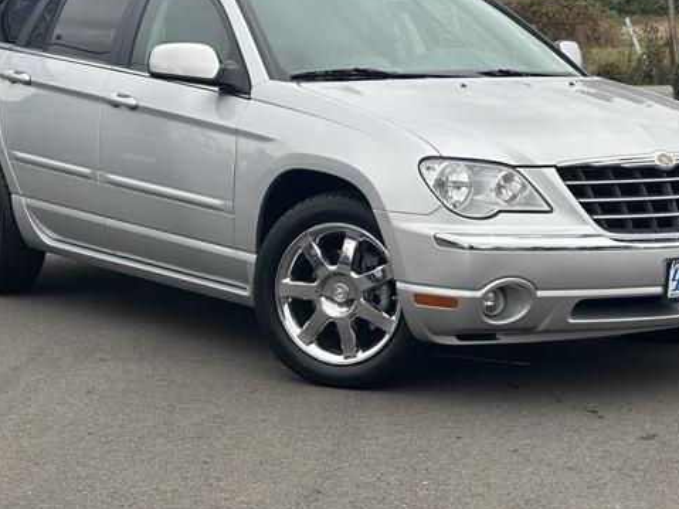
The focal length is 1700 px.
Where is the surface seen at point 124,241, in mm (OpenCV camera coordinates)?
(-986, -58, 7809)

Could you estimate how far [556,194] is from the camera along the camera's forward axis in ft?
20.6

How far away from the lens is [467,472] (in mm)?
5591

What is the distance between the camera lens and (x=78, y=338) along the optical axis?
790cm

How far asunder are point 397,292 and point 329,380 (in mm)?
548

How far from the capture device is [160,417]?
637 cm

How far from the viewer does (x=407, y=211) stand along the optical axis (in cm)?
635

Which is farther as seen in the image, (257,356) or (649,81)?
(649,81)

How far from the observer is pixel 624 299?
6.42 m

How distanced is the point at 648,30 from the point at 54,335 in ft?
69.0

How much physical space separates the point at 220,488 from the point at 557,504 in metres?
1.07

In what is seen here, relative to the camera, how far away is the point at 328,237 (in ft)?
22.3

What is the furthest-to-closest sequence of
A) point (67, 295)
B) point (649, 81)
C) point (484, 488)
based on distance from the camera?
1. point (649, 81)
2. point (67, 295)
3. point (484, 488)

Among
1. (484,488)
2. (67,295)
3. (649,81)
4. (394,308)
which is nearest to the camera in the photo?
(484,488)

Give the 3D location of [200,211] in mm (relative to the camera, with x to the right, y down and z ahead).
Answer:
(-592, -181, 7268)

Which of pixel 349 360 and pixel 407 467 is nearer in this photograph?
pixel 407 467

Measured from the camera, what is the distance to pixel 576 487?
5411 mm

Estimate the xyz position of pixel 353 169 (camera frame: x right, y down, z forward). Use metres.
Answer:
(0.05, -0.33, 6.54)

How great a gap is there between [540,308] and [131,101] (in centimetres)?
231

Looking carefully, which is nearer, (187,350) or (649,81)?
(187,350)

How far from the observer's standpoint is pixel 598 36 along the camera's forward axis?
39524mm

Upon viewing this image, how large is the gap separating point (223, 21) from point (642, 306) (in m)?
2.31

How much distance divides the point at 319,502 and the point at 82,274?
466cm
